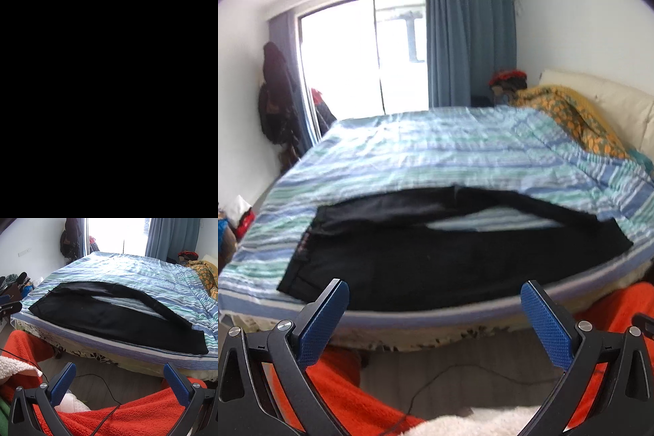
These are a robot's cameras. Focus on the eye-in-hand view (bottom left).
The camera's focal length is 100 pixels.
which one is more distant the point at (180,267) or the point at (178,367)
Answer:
the point at (180,267)
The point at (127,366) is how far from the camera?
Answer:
19.7 inches
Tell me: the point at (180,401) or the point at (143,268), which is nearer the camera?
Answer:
the point at (180,401)
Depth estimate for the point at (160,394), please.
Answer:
8.5 inches
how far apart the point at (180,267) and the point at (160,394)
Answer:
58.1 inches
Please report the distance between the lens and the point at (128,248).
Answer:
83.4 inches
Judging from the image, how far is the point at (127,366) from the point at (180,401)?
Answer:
18.4 inches
